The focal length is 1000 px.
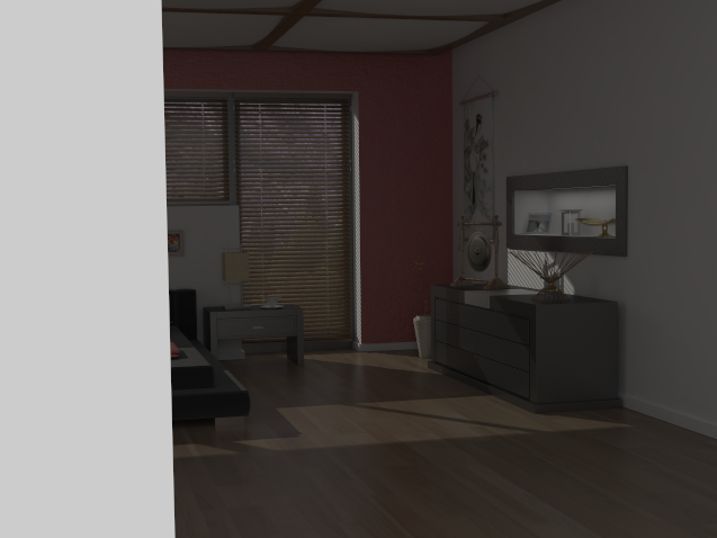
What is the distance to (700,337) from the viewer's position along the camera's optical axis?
200 inches

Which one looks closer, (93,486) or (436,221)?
(93,486)

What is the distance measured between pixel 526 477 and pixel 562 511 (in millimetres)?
485

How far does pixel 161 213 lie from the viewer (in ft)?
4.47

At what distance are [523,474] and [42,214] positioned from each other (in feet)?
10.9

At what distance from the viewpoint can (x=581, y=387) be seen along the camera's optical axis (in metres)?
5.68

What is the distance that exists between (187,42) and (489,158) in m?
2.37

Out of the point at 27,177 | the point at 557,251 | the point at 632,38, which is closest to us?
the point at 27,177

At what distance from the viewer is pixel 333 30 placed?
670 cm

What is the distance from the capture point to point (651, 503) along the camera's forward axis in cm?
387

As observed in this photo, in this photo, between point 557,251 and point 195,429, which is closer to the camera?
point 195,429

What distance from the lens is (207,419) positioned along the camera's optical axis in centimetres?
549

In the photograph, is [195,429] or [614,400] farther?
[614,400]

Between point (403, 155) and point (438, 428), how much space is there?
3.41m

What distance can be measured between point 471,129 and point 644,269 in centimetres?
261

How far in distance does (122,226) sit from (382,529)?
8.04ft

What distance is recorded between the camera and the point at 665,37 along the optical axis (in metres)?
5.32

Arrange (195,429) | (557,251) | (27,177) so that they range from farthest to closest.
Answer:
(557,251) → (195,429) → (27,177)

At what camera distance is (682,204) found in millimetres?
5205

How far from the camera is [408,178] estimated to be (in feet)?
26.9

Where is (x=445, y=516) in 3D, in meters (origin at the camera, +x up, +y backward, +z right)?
(-0.92, -3.71, 0.32)

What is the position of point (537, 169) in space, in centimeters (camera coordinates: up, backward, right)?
(67, -679, 120)

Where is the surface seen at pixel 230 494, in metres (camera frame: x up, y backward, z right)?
(-0.91, -4.00, -0.52)
